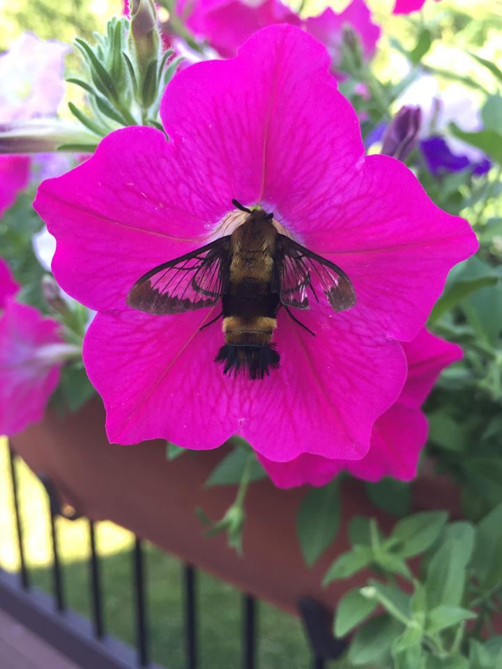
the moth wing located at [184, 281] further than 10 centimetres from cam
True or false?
True

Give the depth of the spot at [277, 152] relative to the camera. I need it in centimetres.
18.9 centimetres.

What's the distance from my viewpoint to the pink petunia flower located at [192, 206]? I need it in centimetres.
About 19.4 centimetres.

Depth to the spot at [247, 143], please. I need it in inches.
Estimated at 7.4 inches.

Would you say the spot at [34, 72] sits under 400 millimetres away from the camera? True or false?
True

